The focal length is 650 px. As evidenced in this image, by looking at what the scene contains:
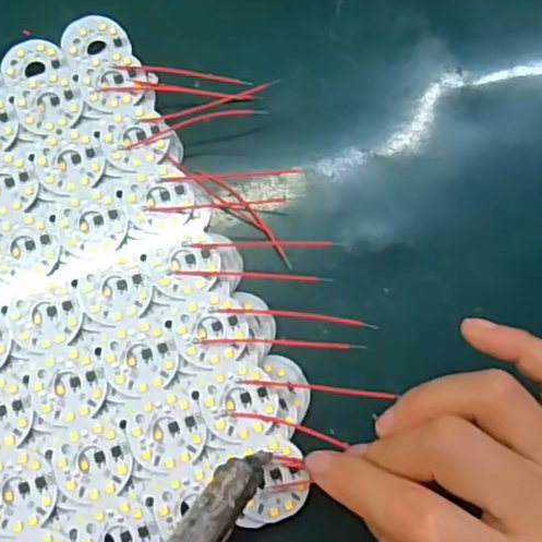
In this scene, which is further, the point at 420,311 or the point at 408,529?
the point at 420,311

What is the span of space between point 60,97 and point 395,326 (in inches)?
7.19

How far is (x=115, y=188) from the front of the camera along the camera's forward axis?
281 millimetres

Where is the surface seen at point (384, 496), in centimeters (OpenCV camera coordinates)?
(3.6, 7.4, 22.5)

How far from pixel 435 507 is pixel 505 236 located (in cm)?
14.1

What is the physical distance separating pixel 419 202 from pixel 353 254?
4.0cm

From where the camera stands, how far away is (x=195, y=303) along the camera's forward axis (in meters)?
0.274

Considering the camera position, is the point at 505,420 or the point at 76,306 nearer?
the point at 505,420

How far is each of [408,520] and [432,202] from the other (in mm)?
148

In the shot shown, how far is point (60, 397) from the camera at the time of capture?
10.23 inches

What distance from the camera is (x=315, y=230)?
0.302m

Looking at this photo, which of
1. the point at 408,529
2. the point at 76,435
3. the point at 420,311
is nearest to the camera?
the point at 408,529

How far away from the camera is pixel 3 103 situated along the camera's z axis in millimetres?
285

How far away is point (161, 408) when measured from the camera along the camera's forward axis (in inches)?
10.34

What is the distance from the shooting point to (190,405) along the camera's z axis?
26.4 centimetres

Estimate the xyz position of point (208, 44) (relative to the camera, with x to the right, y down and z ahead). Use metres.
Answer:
(-0.031, -0.114, 0.321)

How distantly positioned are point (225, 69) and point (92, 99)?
7.0cm

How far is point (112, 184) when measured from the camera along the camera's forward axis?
28.2 centimetres

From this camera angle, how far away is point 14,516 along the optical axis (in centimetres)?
24.7

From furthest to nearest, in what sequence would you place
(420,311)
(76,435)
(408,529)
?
(420,311)
(76,435)
(408,529)

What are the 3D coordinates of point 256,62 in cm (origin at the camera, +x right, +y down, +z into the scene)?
(-0.7, -10.4, 32.2)

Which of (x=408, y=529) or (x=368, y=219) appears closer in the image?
(x=408, y=529)

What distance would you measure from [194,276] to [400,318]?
0.093m
